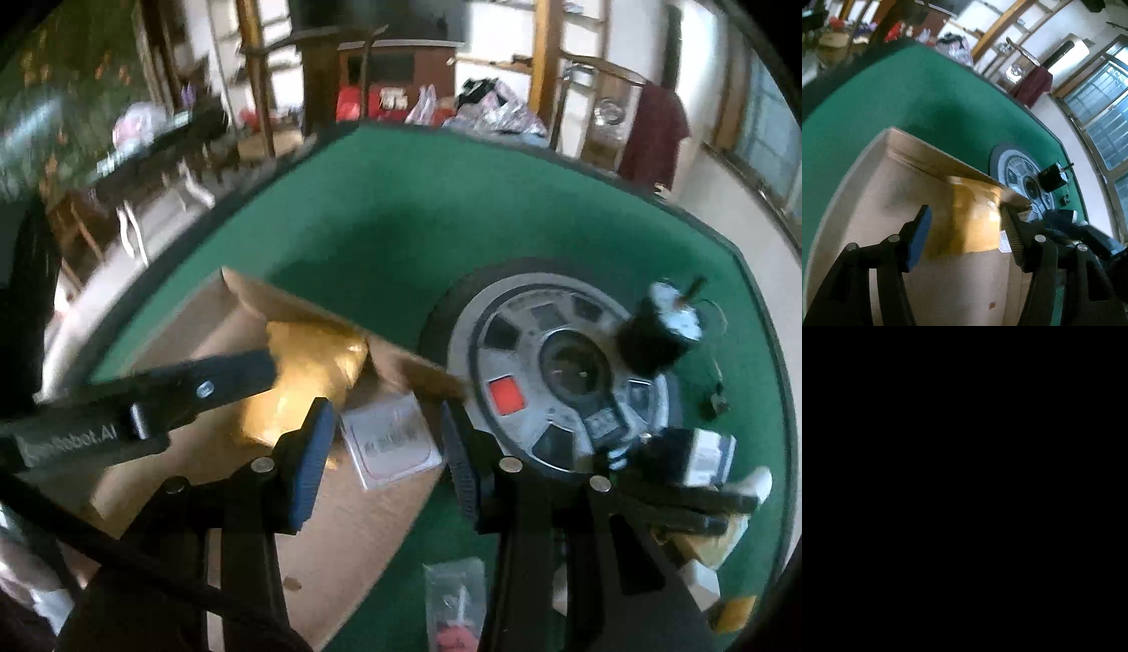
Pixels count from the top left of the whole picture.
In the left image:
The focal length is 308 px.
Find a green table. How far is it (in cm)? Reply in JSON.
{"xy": [401, 201], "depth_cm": 31.9}
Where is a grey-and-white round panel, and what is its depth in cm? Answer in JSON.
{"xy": [566, 371], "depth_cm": 18.8}
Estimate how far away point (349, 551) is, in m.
0.132
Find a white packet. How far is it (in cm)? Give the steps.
Position in the image: (391, 447)
Opposite edges: (350, 455), (427, 424)
Apparent size = sqrt((427 - 350)^2 + (455 - 424)^2) = 83 px
Physical size: about 4.2 cm
Distance = focal length * physical size / apparent size = 308 * 4.2 / 83 = 15.6 cm
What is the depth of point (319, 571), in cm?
12.4
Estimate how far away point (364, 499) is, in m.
0.149
